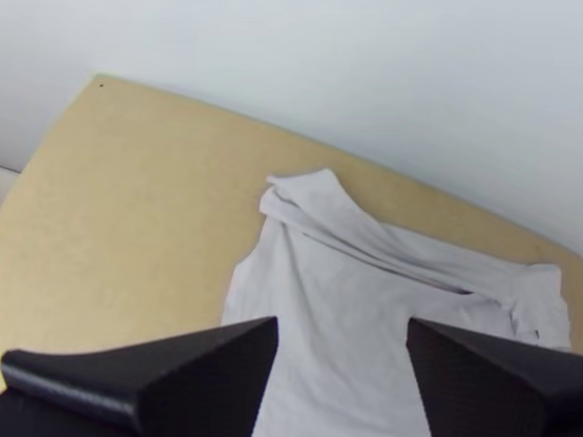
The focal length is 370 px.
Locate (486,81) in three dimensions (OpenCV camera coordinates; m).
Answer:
(0.277, -0.205, 0.448)

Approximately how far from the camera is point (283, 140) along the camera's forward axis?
54.5 cm

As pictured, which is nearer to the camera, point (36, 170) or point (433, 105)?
point (36, 170)

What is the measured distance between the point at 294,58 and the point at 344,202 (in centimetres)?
21.3

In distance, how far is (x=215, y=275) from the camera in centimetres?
39.3

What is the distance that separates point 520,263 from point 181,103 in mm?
669

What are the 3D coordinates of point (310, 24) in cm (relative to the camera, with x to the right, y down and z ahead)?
(1.7, -25.2, 42.4)

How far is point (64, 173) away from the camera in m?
0.388

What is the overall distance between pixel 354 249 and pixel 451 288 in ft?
0.546

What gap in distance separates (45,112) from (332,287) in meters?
0.621

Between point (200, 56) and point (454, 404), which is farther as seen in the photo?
point (200, 56)

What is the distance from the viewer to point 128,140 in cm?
44.8

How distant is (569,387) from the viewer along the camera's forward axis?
0.117 feet

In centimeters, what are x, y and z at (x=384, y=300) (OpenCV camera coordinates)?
(11.8, 10.5, 44.4)

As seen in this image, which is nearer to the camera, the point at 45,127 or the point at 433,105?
the point at 433,105

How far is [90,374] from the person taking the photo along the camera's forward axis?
46 mm

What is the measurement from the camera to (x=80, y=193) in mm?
383

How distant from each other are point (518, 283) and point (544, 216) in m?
0.224

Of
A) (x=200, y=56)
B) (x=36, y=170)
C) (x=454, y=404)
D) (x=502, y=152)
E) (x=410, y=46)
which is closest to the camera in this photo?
(x=454, y=404)

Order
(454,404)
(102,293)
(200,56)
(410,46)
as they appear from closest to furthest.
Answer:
(454,404), (102,293), (410,46), (200,56)

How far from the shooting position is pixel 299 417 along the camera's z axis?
333 millimetres

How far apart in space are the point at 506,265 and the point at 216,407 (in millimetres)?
655

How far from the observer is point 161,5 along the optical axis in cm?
41.0
